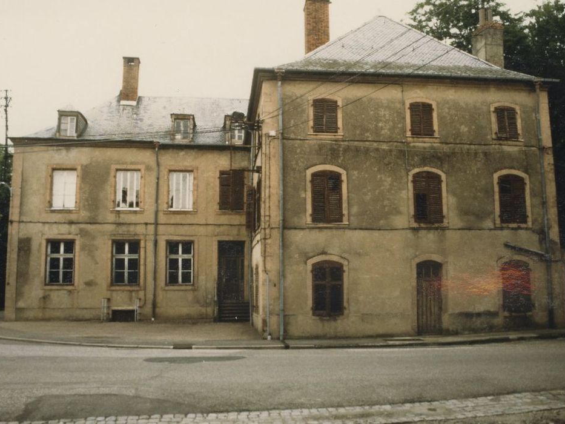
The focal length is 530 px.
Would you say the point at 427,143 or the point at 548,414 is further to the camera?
the point at 427,143

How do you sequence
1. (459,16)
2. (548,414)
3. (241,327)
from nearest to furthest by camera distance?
(548,414) < (241,327) < (459,16)

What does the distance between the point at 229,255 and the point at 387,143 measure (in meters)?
9.37

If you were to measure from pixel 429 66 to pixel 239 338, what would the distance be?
460 inches

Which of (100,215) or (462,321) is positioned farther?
(100,215)

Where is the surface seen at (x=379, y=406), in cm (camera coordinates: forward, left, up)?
(709, -130, -260)

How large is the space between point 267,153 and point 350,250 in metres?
4.27

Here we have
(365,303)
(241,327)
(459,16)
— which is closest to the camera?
(365,303)

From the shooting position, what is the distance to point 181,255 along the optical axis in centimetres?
2353

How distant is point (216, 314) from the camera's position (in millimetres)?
22933

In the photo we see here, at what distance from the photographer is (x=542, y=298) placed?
59.9ft

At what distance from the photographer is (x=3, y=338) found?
16.6 meters

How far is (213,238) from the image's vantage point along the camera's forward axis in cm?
2369

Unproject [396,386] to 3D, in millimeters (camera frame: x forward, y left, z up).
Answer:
(8273, -1786, -2718)

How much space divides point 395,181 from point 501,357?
8035 mm

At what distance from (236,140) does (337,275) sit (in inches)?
396

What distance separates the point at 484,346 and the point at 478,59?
11650 millimetres

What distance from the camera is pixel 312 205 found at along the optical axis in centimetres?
1768

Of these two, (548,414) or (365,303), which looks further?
(365,303)

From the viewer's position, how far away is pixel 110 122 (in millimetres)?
25028

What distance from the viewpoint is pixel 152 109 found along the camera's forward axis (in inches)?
1048

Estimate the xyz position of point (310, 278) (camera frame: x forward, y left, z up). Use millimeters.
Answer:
(17258, -905, -2176)

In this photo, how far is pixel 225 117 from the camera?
25135 millimetres
